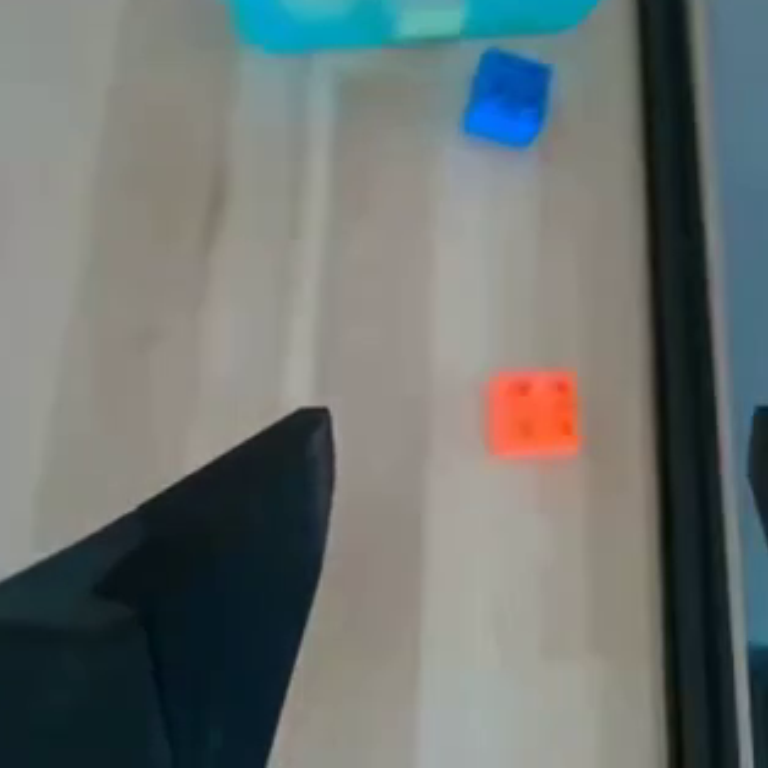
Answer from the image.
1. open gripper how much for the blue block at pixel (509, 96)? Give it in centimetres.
3.5 cm
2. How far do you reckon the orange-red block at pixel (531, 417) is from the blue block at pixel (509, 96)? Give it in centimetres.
14.2 cm
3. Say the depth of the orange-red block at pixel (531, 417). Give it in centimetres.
31.6 cm
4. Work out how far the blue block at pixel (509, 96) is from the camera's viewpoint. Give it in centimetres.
35.0 cm
